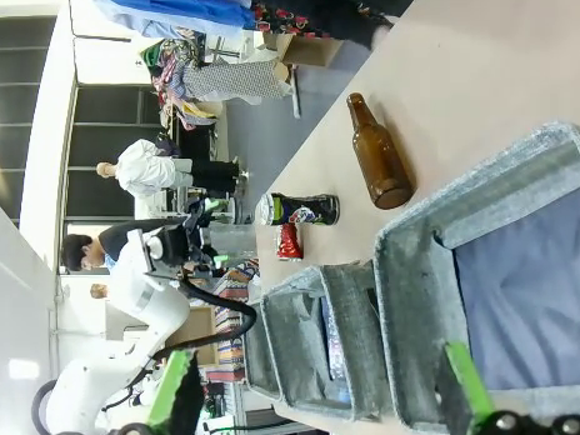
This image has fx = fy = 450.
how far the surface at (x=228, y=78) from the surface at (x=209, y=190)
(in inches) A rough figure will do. 93 inches
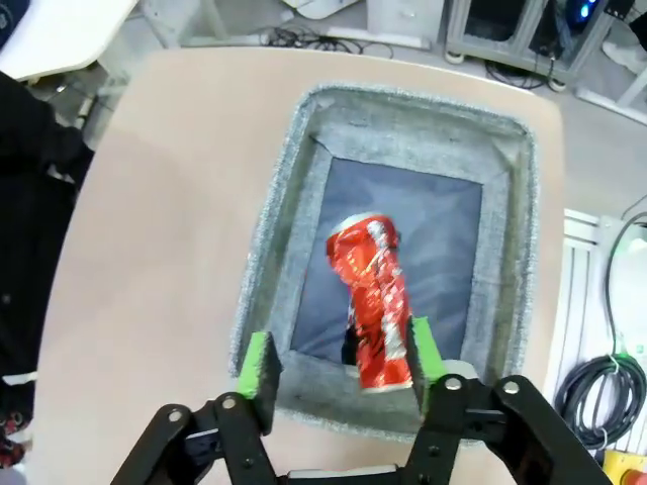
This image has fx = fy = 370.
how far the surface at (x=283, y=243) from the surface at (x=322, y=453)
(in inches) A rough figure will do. 8 inches
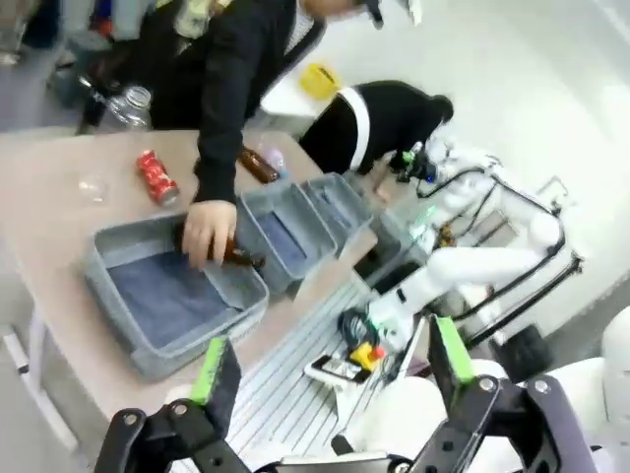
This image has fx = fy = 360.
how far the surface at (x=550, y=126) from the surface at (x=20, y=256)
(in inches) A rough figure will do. 144 inches
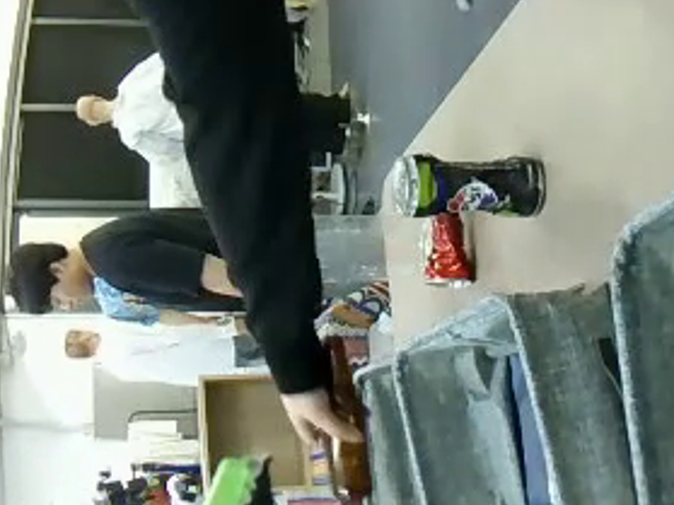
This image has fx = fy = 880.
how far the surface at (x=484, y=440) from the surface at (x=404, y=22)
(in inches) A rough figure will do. 138 inches
